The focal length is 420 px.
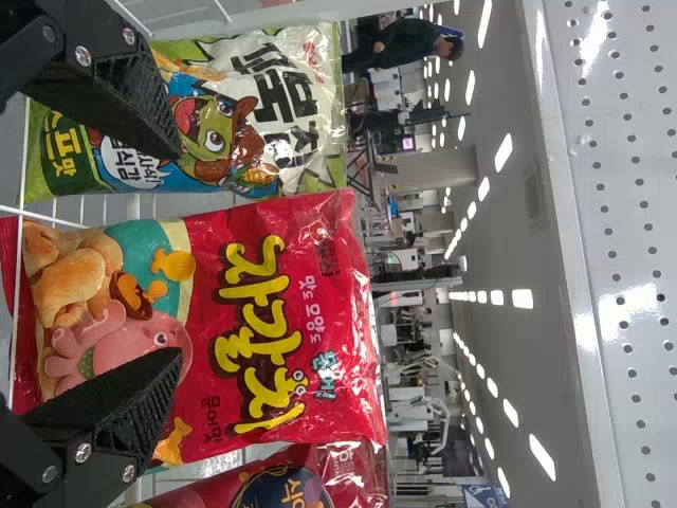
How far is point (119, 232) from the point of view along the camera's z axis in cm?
26.3

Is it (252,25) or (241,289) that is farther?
(252,25)

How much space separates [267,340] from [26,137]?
0.205m

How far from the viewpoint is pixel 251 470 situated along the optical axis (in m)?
0.270

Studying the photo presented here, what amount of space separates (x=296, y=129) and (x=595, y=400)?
27.8 centimetres

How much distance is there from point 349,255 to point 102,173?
0.169 m

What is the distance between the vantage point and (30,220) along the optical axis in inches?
10.55

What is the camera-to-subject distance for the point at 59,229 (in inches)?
11.22

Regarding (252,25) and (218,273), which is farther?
(252,25)

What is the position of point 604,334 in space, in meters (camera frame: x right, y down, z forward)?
(0.174, 0.056, 0.276)

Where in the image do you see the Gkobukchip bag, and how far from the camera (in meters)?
(227, 112), 0.286 meters

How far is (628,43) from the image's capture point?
0.297 m

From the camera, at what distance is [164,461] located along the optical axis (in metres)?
0.239

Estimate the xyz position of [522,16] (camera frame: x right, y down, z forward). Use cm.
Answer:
(13.8, -18.2, 31.9)

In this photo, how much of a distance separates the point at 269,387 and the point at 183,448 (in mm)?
59

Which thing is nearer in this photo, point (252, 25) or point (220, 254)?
point (220, 254)

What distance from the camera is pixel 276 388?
249 mm

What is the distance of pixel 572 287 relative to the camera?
28.3 centimetres
